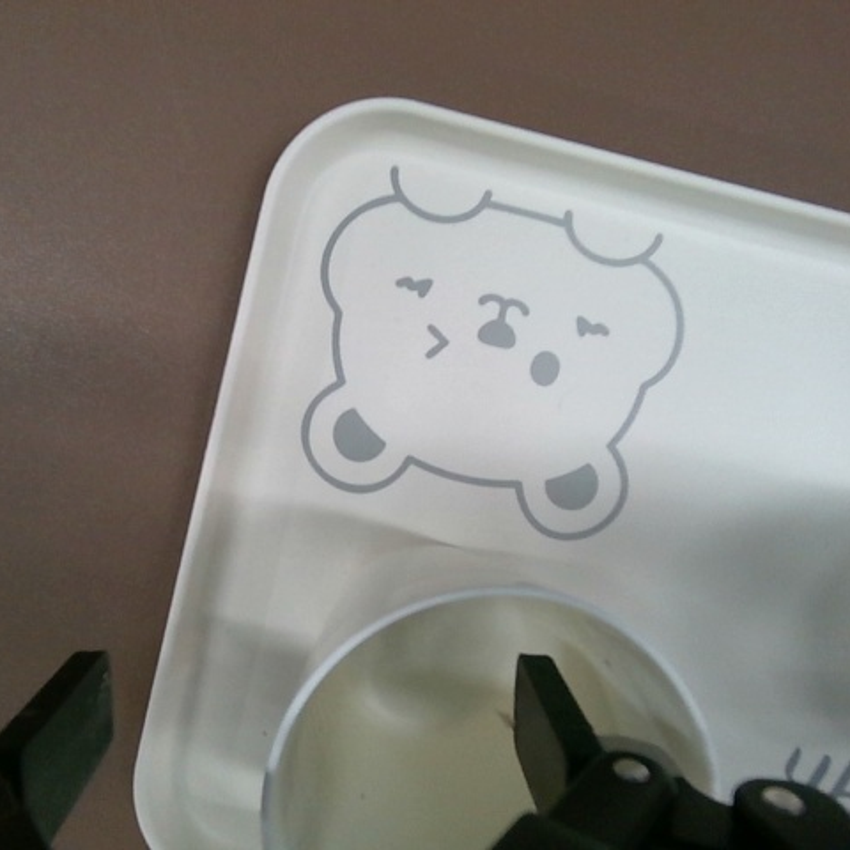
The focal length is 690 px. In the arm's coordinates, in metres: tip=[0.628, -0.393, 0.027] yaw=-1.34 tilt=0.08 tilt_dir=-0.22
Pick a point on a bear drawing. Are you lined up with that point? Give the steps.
Bear drawing: at (493, 365)
Going straight down, the gripper lands at: (313, 692)
Offset right in the picture ≈ 0.052 m
Offset up in the picture ≈ 0.079 m
Picture right, in the arm's axes = (cos(yaw), sin(yaw)) = (cos(-1.34), sin(-1.34)) = (0.229, -0.973)
Picture up, in the arm's axes = (-sin(yaw), cos(yaw)) = (0.973, 0.229)
Move = offset right × picture right + offset up × picture up = 0.052 × (0.229, -0.973) + 0.079 × (0.973, 0.229) = (0.089, -0.033) m
New position = tip + move = (0.628, -0.393) + (0.089, -0.033) = (0.717, -0.426) m
Distance to move = √(0.089² + (-0.033)²) = 0.095 m
Lined up (within 0.02 m)? 0.095 ≥ 0.02, so no
